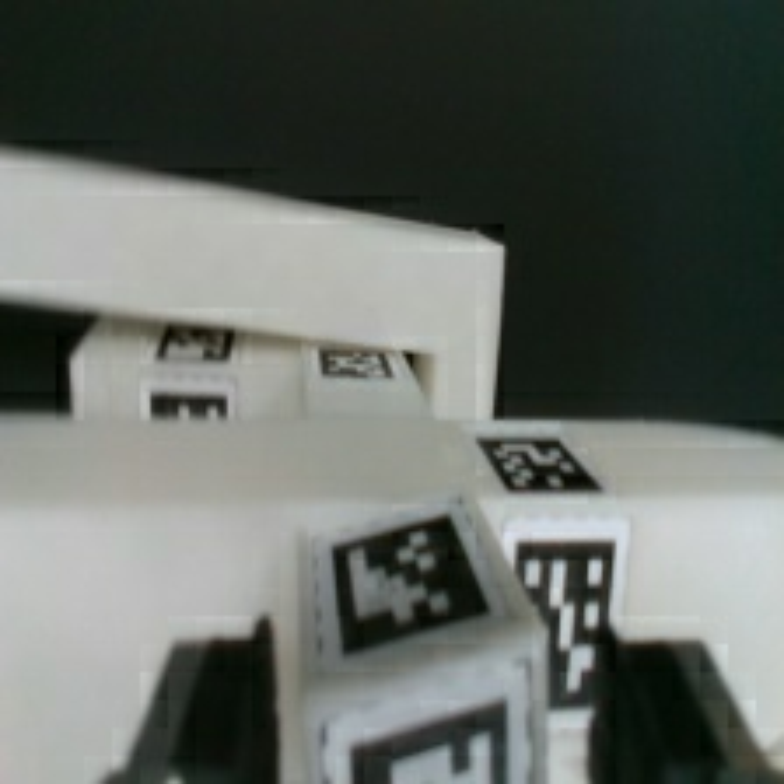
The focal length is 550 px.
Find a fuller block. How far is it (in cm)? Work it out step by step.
Pixel: (425, 656)
Endpoints: (306, 642), (544, 642)
Span in pixels = 544 − 306 = 238 px
Actual span ≈ 3.1 cm
Depth = focal length × actual span ÷ span in pixels = 550 × 3.1 ÷ 238 = 7.2 cm
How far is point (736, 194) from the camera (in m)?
0.213
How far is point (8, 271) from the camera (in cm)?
15.2
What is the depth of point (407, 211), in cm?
19.0
